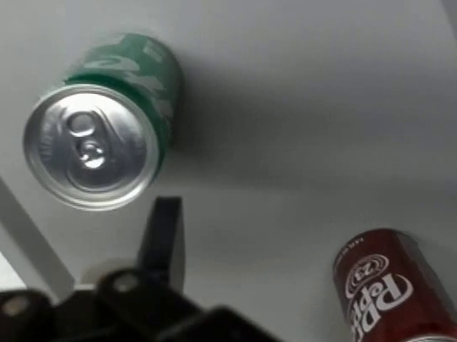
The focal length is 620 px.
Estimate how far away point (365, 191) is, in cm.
36.8
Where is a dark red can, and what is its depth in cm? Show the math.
Pixel: (395, 302)
Opposite edges: (350, 329), (437, 278)
Apparent size = √((437 − 350)² + (329 − 278)²) = 101 px
True size ≈ 5.4 cm
Distance from the camera = focal length × true size / apparent size = 620 × 5.4 / 101 = 33.1 cm
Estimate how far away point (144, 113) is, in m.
0.242
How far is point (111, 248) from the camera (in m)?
0.380
